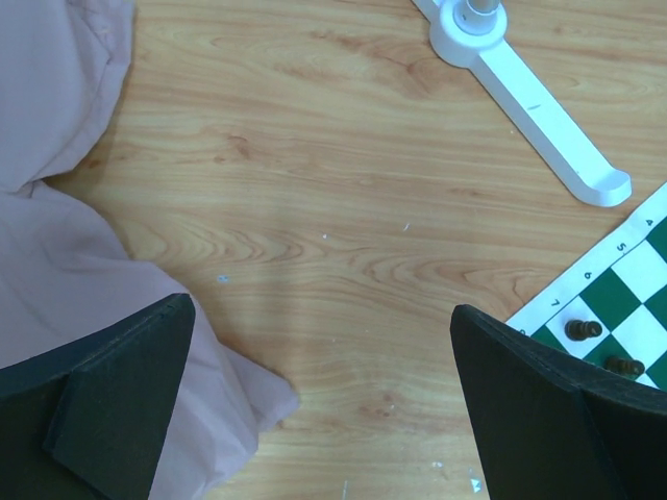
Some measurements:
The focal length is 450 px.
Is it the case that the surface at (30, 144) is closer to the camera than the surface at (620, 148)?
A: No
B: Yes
B
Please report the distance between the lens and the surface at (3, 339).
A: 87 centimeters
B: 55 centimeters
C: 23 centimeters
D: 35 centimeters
C
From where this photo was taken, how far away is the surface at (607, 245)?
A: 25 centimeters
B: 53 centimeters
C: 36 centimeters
C
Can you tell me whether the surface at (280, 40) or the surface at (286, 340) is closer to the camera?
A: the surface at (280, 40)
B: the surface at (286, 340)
B
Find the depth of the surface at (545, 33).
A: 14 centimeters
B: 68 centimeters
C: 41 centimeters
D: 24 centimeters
C
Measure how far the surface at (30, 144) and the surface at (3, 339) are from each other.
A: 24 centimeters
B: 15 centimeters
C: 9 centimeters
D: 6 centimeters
B
